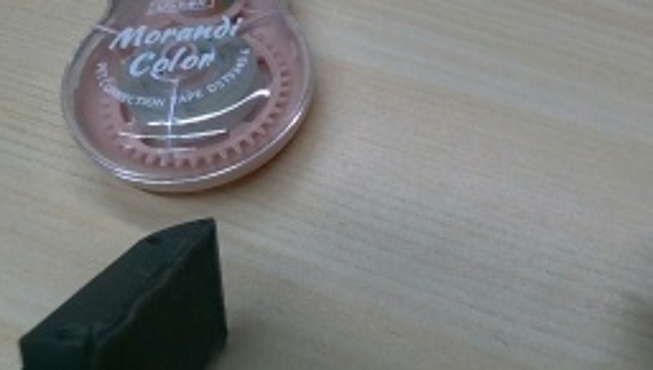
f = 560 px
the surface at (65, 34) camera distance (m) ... 0.150
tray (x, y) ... tray not found
